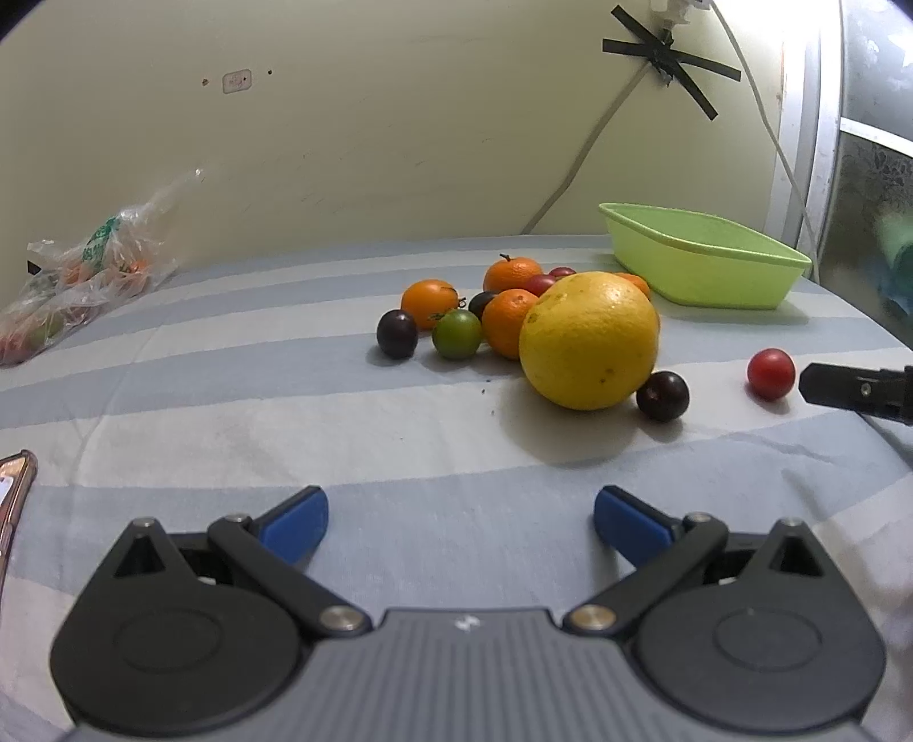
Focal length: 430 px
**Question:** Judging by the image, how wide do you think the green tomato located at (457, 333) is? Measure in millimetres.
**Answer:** ~27 mm

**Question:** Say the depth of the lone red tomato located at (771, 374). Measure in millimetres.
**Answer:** ~196 mm

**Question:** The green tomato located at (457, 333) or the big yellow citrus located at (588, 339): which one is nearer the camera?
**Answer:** the big yellow citrus

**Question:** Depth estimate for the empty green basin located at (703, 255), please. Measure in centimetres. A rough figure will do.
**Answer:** ~26 cm

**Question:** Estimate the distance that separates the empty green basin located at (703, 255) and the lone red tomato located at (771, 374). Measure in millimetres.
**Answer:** ~112 mm

